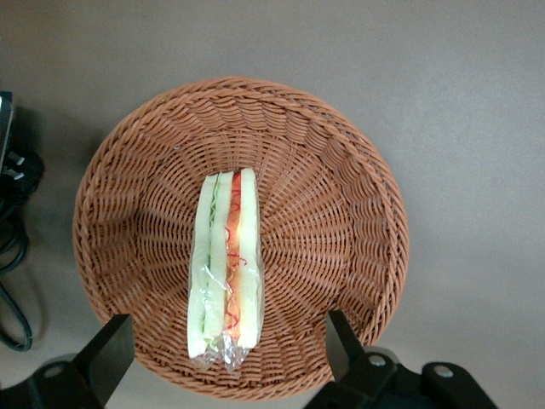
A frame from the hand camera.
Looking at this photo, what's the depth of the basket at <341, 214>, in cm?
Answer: About 31.3 centimeters from the camera.
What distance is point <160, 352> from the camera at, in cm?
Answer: I'd estimate 32.1 centimeters.
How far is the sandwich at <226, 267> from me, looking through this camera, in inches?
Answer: 9.6 inches from the camera.
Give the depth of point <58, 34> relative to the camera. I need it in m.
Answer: Estimated at 0.307 meters.
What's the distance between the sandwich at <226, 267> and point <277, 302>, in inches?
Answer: Straight line: 4.4 inches.
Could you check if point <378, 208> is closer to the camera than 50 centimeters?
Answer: Yep
